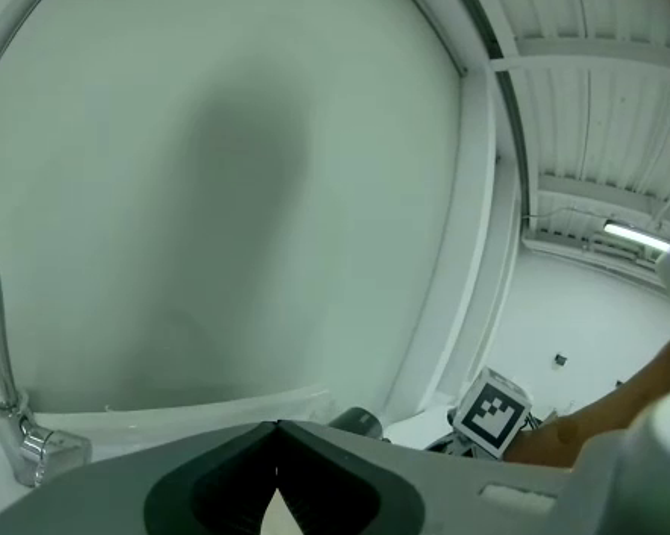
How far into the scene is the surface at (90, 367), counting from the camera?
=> Around 8.6 in
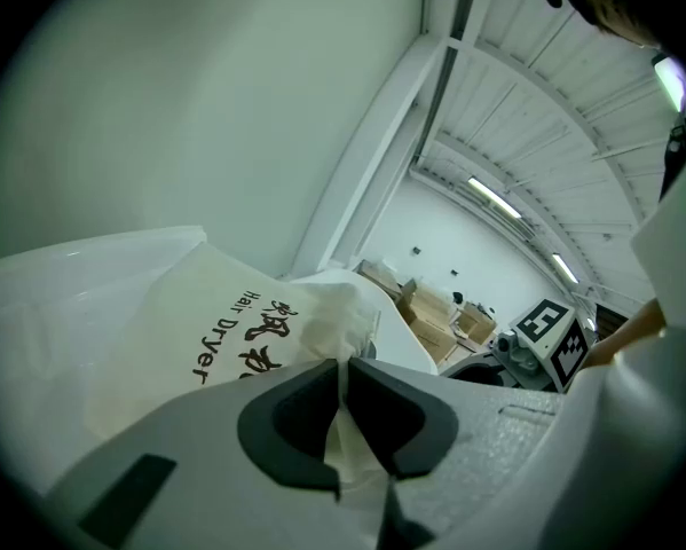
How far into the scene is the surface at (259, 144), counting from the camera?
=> Around 15.5 in
